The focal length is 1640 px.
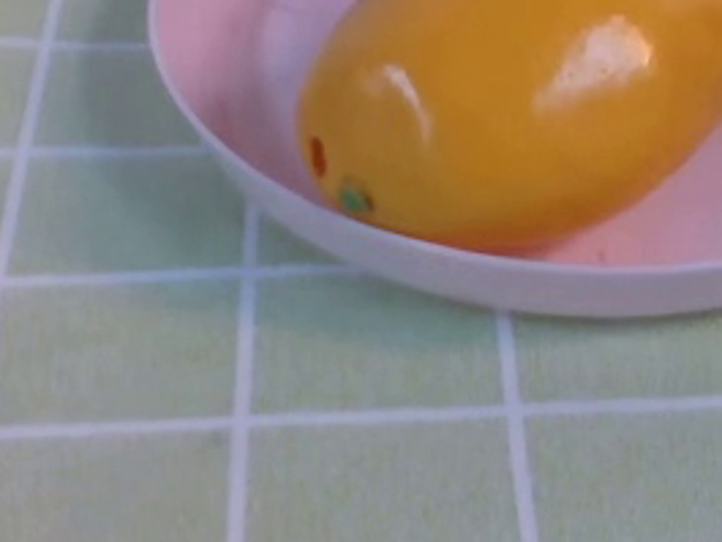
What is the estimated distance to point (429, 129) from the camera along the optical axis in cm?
28.7

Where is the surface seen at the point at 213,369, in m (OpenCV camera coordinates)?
(-0.027, 0.018, 0.304)

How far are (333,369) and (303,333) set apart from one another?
0.037 ft

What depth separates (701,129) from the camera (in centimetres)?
30.8

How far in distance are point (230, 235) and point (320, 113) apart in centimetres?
4.3

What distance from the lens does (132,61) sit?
1.248 ft

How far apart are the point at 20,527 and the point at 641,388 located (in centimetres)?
11.1

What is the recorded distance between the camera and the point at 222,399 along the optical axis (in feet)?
0.977

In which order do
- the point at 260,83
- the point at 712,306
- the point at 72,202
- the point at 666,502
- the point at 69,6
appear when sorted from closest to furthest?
the point at 666,502 → the point at 712,306 → the point at 72,202 → the point at 260,83 → the point at 69,6

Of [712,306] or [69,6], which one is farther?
[69,6]

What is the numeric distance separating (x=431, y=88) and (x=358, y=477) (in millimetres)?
69

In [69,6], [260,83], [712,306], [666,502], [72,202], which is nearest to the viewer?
[666,502]

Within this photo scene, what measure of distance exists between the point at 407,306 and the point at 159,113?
0.084 metres

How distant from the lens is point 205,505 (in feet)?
0.916

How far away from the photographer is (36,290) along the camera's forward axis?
323 millimetres

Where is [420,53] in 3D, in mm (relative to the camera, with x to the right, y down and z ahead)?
(11, -39, 292)

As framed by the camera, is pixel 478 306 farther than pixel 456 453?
Yes

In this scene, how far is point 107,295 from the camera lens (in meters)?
0.321

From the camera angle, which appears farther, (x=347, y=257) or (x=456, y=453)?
(x=347, y=257)

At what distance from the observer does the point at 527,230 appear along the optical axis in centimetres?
29.6

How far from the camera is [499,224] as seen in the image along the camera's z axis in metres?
0.293

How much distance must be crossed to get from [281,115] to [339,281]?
0.055 meters

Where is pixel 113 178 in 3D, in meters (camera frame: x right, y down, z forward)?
(-0.052, -0.019, 0.348)
